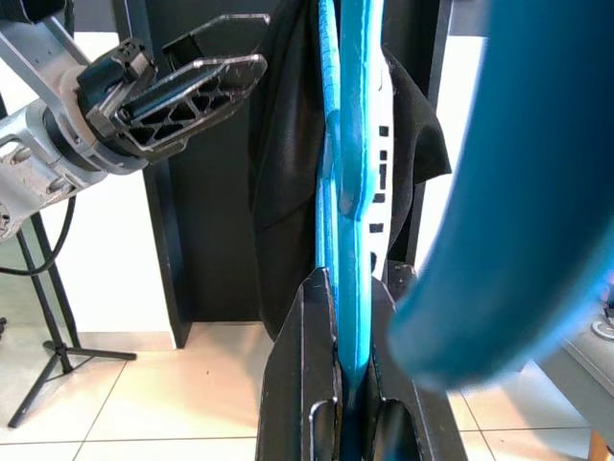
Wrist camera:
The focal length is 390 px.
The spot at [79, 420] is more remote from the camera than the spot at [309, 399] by 944 mm.
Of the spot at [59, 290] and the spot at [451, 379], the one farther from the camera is the spot at [59, 290].
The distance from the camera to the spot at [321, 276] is 90 mm.
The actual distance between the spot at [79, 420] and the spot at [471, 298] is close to 1246 mm.
